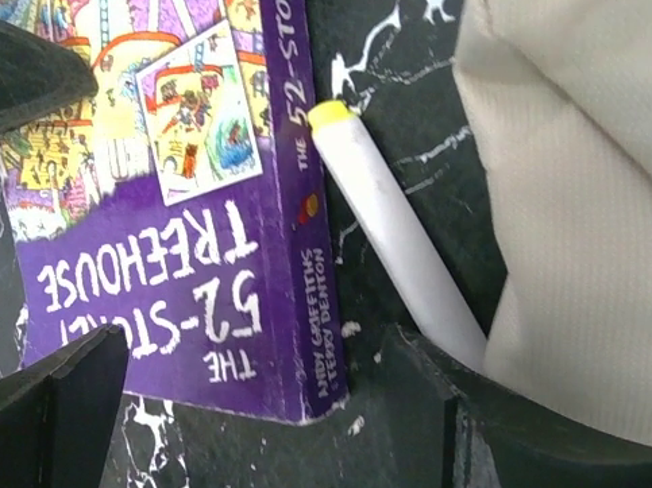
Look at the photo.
How much does the wrist need to advance for the fingertips to be even with the book?
[1] 0.4 in [2] 1.8 in [3] 0.2 in [4] 0.8 in
Answer: [2] 1.8 in
What lateral offset separates the book from the gripper's fingertips?
[1] right by 1.0 in [2] left by 1.0 in
Answer: [2] left by 1.0 in
